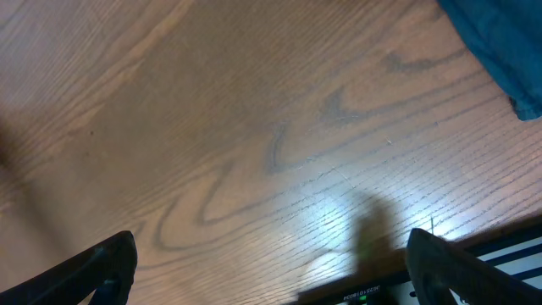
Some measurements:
<question>In the wrist view, how should the gripper be shifted to sit in line with the garment at (497,24)?</question>
<answer>0.188 m right, then 0.073 m up</answer>
<question>How far does the camera sit from the garment at (497,24)?</question>
<answer>0.225 m</answer>
